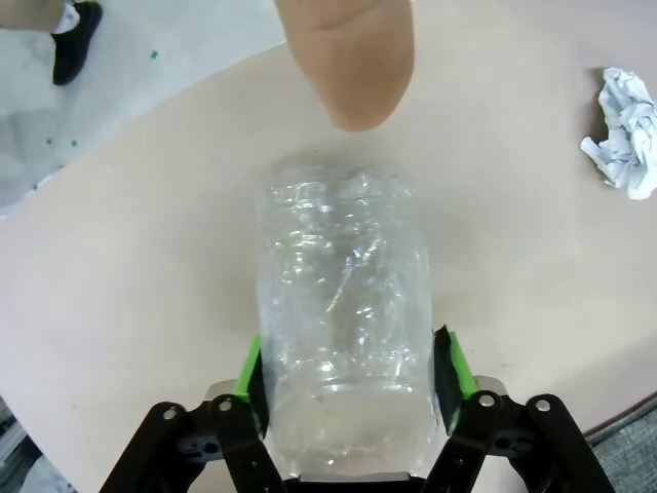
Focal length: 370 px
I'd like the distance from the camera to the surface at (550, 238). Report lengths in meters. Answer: Roughly 0.160 meters
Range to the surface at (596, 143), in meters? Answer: Roughly 0.144 meters
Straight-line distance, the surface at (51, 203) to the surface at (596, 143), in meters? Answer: Roughly 0.295 meters
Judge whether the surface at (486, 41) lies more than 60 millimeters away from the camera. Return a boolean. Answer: True
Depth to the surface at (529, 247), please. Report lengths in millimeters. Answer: Roughly 163 millimeters
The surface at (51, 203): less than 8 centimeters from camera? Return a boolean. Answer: False
